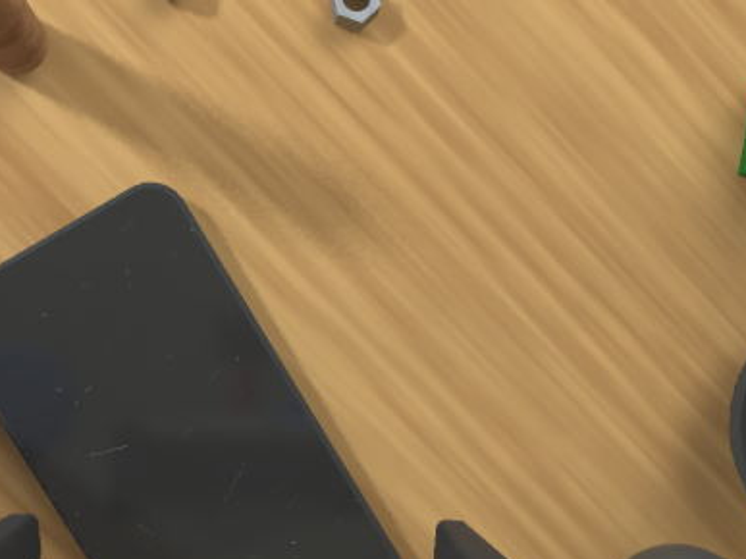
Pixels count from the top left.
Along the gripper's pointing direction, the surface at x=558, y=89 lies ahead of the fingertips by 4 in.
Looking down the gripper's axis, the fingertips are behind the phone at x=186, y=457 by 2 in.
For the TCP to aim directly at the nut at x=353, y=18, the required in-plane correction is 1 in right and 4 in up.
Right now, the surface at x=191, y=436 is 2 in from the gripper tips.
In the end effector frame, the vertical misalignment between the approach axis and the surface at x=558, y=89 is 4 in up.
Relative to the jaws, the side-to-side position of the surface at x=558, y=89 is 4 in right.
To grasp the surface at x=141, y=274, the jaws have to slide left.
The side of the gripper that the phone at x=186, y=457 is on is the left.
